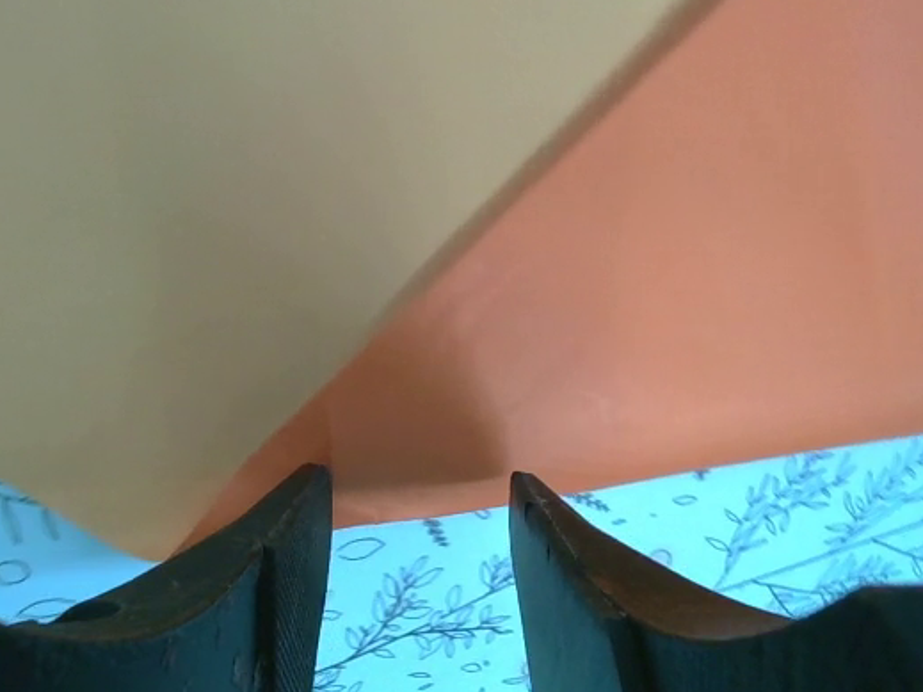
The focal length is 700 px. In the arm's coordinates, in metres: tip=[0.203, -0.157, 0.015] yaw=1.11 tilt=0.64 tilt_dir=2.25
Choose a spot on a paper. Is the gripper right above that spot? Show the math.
Paper: at (146, 189)
Spot straight below the gripper: (405, 467)
Offset right in the image: about -0.049 m
Offset up in the image: about 0.061 m
Image right, in the arm's axes = (cos(yaw), sin(yaw)) = (cos(1.11), sin(1.11)) = (0.445, 0.896)
Image up, in the arm's axes = (-sin(yaw), cos(yaw)) = (-0.896, 0.445)
Move = offset right * image right + offset up * image up = -0.049 * (0.445, 0.896) + 0.061 * (-0.896, 0.445) = (-0.076, -0.017) m
New position = tip + move = (0.203, -0.157) + (-0.076, -0.017) = (0.127, -0.174) m
Length of the move = sqrt((-0.076)^2 + (-0.017)^2) = 0.078 m
Lined up (within 0.02 m)? 0.078 >= 0.02, so no
